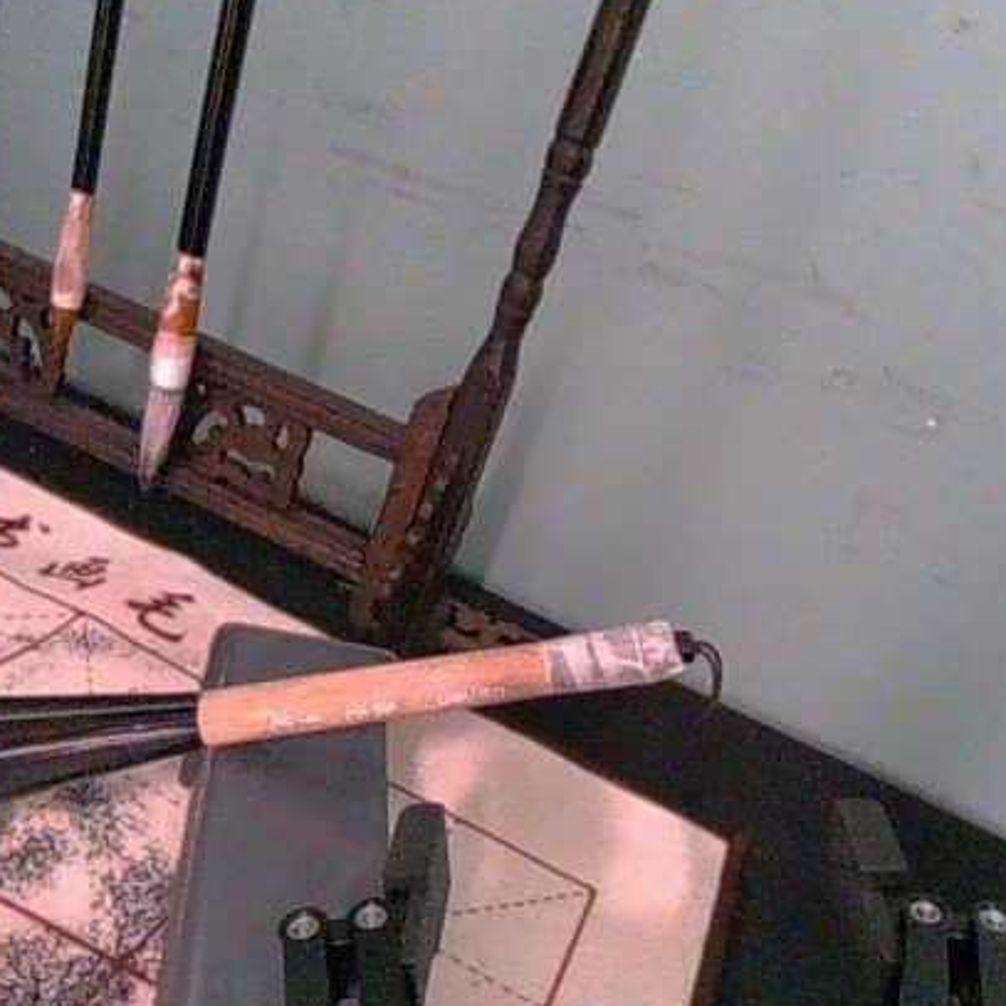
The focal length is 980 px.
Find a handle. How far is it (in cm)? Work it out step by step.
Location: (616, 658)
Edge pixels: (198, 722), (679, 648)
Span in pixels = √((679 − 198)² + (722 − 648)²) = 487 px
Physical span ≈ 11.2 cm
Depth = focal length × physical span ÷ span in pixels = 980 × 11.2 ÷ 487 = 22.5 cm
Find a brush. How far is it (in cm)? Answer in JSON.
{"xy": [171, 357], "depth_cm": 30.9}
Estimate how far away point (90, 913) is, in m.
0.250
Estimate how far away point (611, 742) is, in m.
0.393
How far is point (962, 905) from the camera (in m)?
0.384
